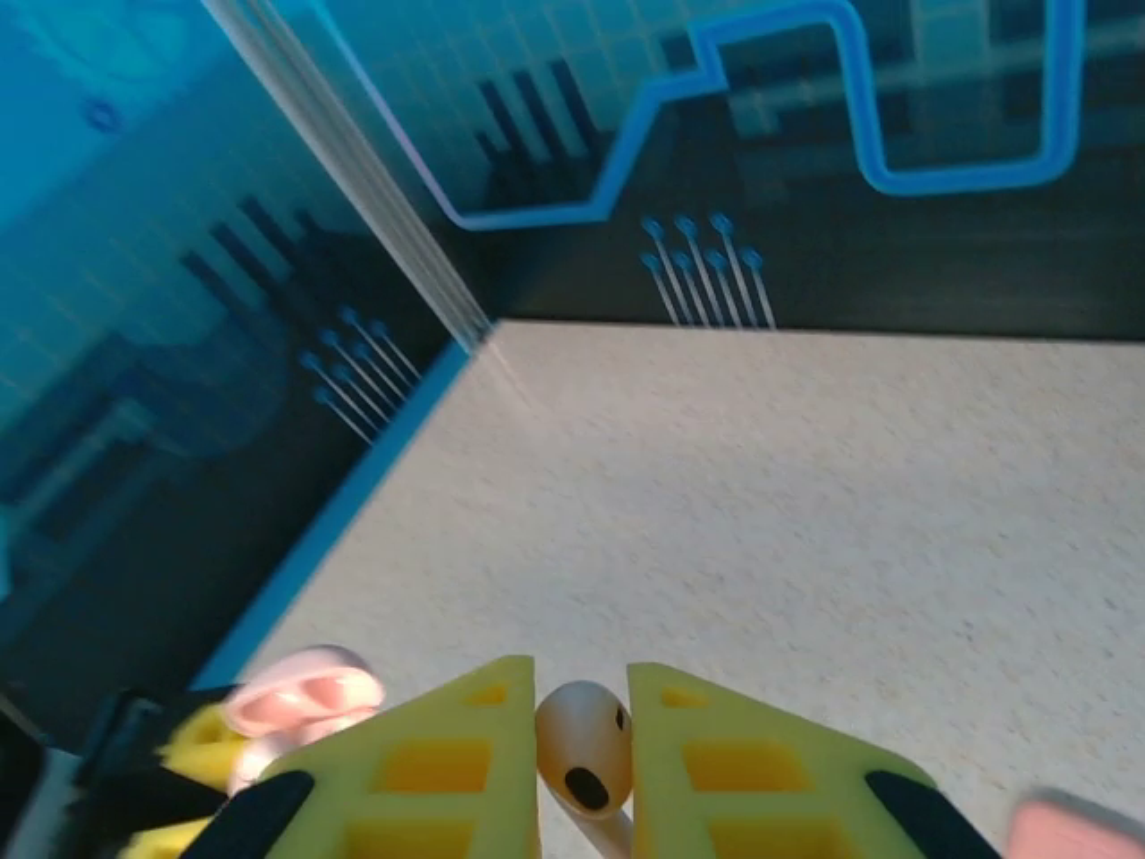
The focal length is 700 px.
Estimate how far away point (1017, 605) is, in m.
0.44
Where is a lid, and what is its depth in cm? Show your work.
Location: (324, 680)
Opposite edges: (291, 656), (309, 723)
Apparent size = sqrt((309 - 291)^2 + (723 - 656)^2) = 69 px
True size ≈ 2.1 cm
Distance from the camera = focal length * true size / apparent size = 700 * 2.1 / 69 = 21.3 cm
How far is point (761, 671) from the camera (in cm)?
48.1
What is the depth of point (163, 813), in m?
0.20
